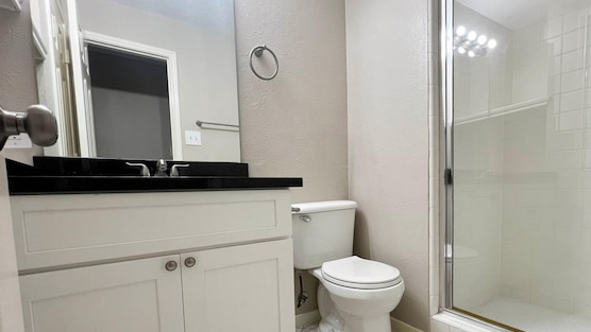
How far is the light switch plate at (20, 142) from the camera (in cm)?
102.5
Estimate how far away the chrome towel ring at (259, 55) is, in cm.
154.9
